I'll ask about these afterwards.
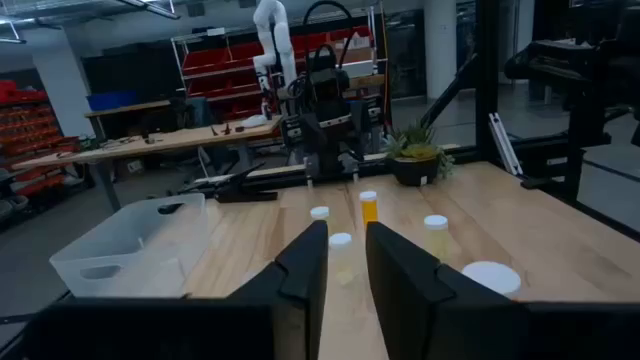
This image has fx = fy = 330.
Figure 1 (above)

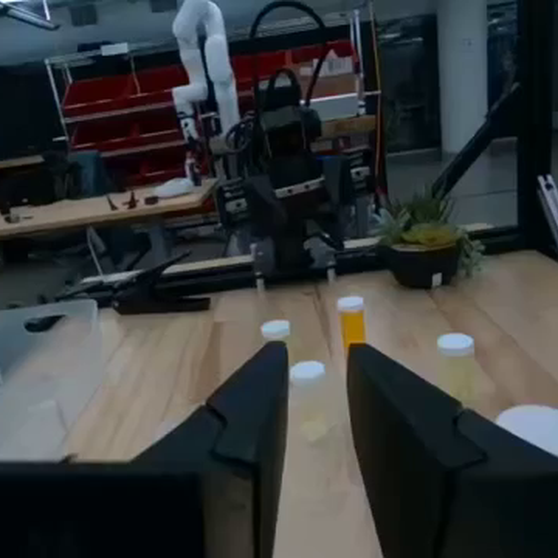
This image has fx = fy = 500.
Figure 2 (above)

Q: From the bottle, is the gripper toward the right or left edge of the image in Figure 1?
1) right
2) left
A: 2
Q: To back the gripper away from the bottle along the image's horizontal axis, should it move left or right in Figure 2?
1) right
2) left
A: 2
